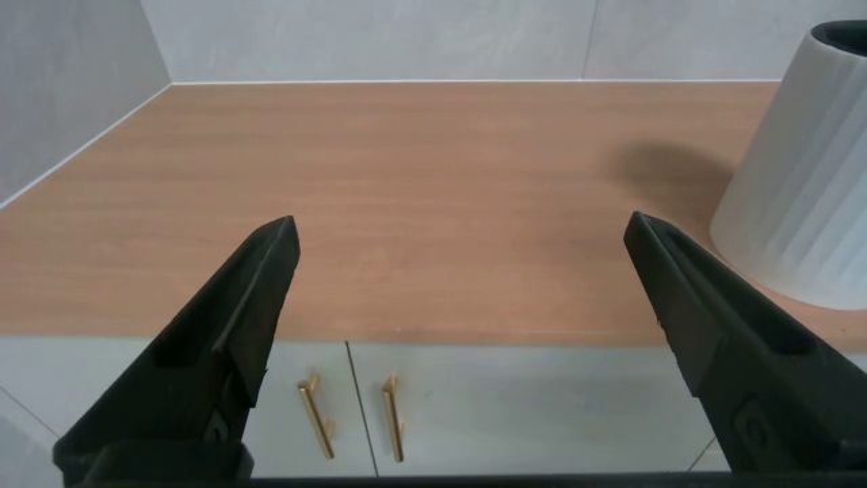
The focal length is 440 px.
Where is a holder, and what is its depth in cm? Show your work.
Location: (799, 163)
Opposite edges: (788, 65), (788, 296)
Apparent span = 296 - 65 = 231 px
Physical span: about 19.9 cm
Depth = focal length * physical span / apparent span = 440 * 19.9 / 231 = 37.9 cm
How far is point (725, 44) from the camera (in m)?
0.80
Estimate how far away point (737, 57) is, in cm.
81.8
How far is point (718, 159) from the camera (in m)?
0.60
